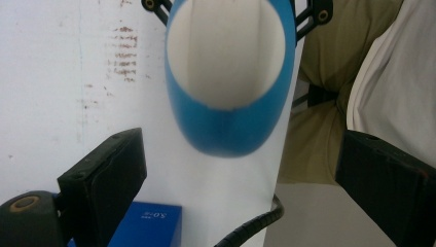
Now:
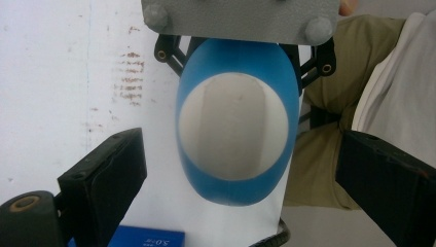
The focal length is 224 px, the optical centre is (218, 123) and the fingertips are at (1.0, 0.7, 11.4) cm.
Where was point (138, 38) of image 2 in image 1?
[130, 12]
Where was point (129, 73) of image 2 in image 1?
[122, 48]
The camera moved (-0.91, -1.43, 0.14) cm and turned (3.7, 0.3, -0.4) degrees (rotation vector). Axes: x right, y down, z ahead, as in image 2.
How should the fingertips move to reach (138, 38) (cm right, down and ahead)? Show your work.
Same point in image 1: (130, 12)
Lens distortion: small
With the camera's turn undone = (130, 12) rotated by (-3.7, -0.3, 0.4) degrees = (132, 29)
Disparity in y = 29 − 38 = -9 px, too small to triangulate
Depth ≈ 29.9 cm
Right of the camera ≈ -10.7 cm
Down from the camera ≈ -11.5 cm
Offset = (right, down, depth) − fingertips = (-10.7, -11.5, 29.9) − (1.0, 0.7, 11.4) = (-11.7, -12.2, 18.5) cm
If I closed now, would that point be between the fingertips? no
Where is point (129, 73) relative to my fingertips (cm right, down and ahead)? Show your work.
Same point in image 1: (122, 48)
Lens distortion: small
With the camera's turn undone = (122, 48) rotated by (-3.7, -0.3, 0.4) degrees = (123, 63)
Disparity in y = 63 − 73 = -10 px
Pixels from centre = 63 − 123 = -60 px
Depth = (focal length × move down − pixels from centre × move ahead) ÷ disparity = (224 × (-1.43) − (-60) × 0.14) ÷ (-10) = (-320.32 − (-8.4)) ÷ (-10) = -311.92 ÷ (-10) = 31.2 cm
Right of the camera = (x − centre x) × depth ÷ focal length = (129 − 218) × 31.2 ÷ 224 = -12.4 cm
Down from the camera = (y − centre y) × depth ÷ focal length = (73 − 123) × 31.2 ÷ 224 = -7.0 cm
Offset = (right, down, depth) − fingertips = (-12.4, -7.0, 31.2) − (1.0, 0.7, 11.4) = (-13.4, -7.7, 19.8) cm
If I closed now, would that point be between the fingertips? no
